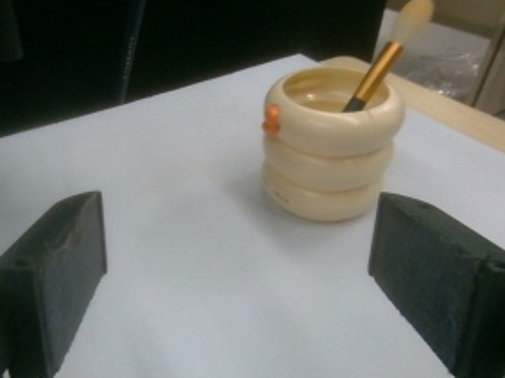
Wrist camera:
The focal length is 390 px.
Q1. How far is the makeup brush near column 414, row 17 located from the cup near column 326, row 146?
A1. 11.2 centimeters.

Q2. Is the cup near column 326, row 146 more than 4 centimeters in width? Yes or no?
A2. Yes.

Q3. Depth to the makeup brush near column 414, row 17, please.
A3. 27.4 centimeters.

